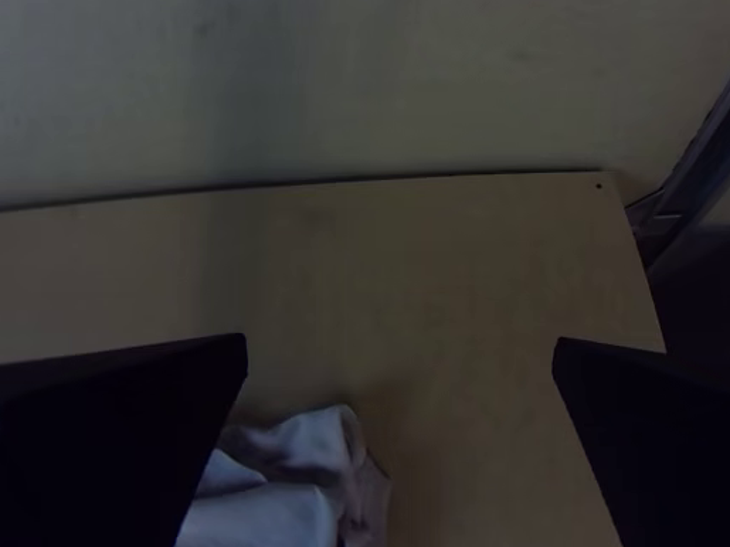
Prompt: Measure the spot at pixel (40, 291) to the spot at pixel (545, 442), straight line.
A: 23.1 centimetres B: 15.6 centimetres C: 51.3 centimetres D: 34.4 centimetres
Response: C

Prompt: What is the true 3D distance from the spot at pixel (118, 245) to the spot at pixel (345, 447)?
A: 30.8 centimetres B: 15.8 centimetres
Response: A

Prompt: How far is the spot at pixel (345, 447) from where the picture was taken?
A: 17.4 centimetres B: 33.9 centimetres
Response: B

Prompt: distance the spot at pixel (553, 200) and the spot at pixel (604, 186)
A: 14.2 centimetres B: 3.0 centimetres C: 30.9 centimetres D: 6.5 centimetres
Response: D

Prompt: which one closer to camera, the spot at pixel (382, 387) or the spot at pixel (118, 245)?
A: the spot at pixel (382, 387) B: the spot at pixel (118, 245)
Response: A

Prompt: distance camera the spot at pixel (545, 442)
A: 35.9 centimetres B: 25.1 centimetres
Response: A

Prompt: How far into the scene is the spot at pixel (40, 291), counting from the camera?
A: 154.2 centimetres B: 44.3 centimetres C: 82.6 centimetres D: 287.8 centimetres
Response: B

